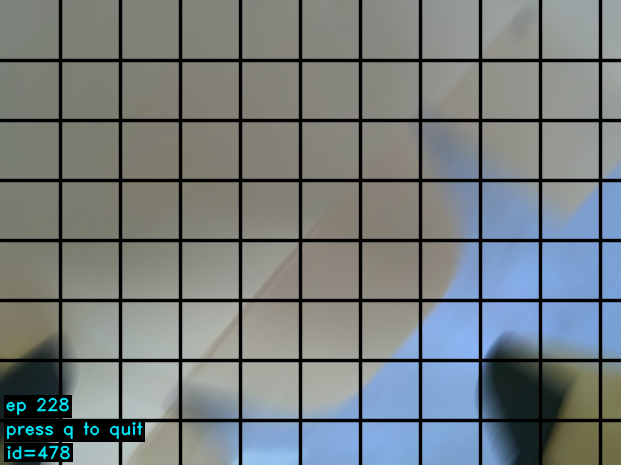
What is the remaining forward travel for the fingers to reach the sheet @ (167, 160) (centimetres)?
2.7
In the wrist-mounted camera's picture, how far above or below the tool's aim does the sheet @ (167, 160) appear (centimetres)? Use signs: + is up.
+3.8
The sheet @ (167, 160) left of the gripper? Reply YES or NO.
YES
